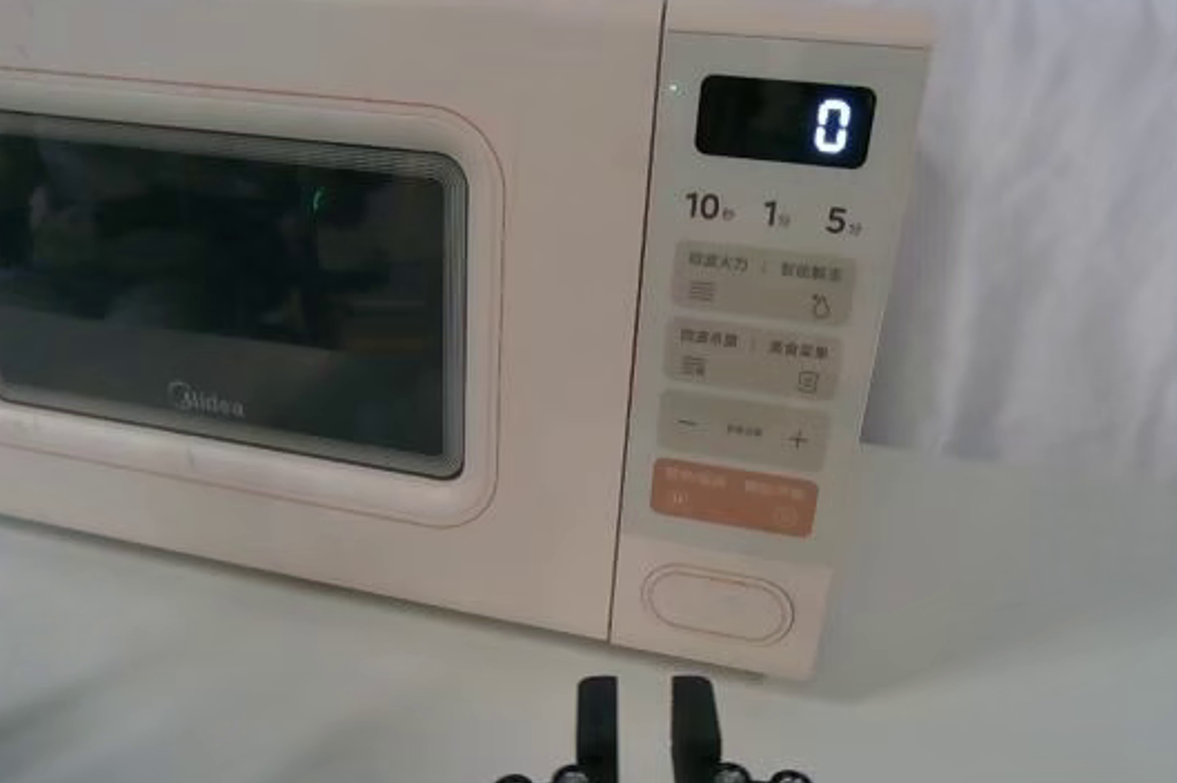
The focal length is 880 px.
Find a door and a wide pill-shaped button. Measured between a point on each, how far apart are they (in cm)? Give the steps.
Door: pixel (203, 288), depth: about 34.3 cm
Wide pill-shaped button: pixel (721, 601), depth: about 33.3 cm
Difference across the image: about 23.5 cm
Depth difference = 34.3 - 33.3 = 1.0 cm
Total distance = sqrt(difference across the image^2 + depth difference^2) = sqrt(23.5^2 + 1.0^2) = 23.5 cm
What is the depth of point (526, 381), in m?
0.32
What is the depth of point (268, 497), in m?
0.37
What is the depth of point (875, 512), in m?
0.50
